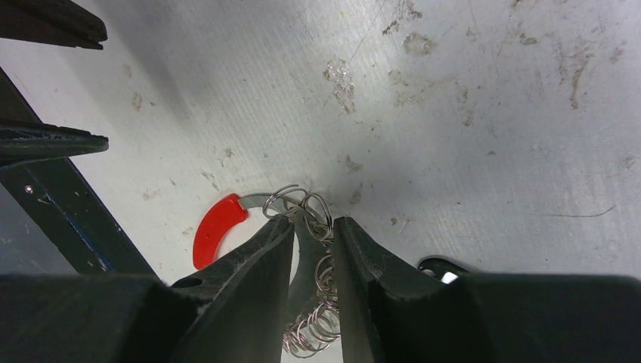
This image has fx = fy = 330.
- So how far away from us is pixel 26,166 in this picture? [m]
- 0.274 m
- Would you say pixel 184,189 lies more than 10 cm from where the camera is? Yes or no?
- yes
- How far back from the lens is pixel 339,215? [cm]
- 16.3 cm
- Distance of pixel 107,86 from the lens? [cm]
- 18.7 cm
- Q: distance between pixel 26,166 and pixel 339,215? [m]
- 0.281 m
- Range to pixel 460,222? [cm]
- 13.8 cm
